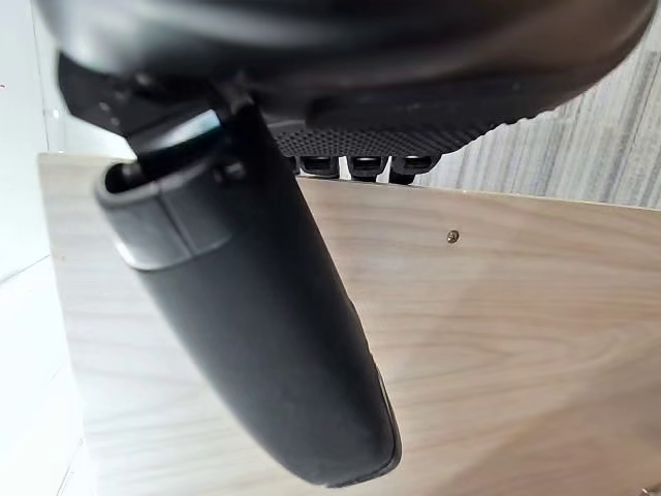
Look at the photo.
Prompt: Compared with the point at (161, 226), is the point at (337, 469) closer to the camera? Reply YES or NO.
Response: NO

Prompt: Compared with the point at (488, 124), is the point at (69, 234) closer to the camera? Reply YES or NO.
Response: NO

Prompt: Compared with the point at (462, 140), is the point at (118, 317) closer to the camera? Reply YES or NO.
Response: NO

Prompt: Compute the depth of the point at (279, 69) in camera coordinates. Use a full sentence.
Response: The point at (279, 69) lies at roughly 4.7 centimeters from the camera.

